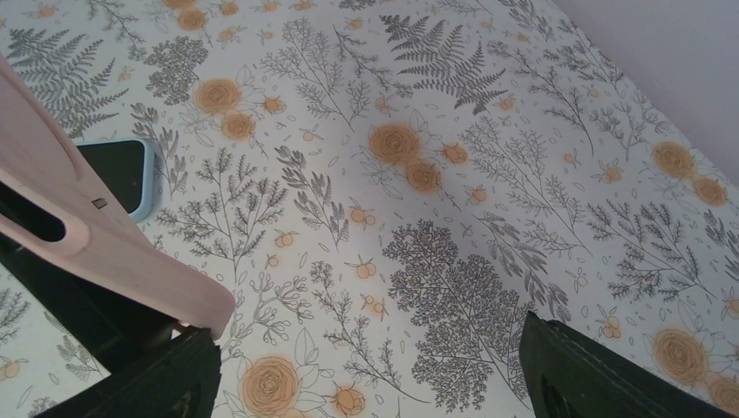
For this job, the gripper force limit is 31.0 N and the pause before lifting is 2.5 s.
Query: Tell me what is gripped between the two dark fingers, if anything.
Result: Nothing is gripped between the fingers, which are spread apart.
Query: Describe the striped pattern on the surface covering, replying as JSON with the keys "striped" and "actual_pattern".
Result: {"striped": false, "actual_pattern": "plants and flowers"}
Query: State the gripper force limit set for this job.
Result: The gripper force limit is 31.0 N.
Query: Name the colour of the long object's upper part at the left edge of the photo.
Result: It is pale pink.
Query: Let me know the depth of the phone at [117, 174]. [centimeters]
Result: 30.2 cm
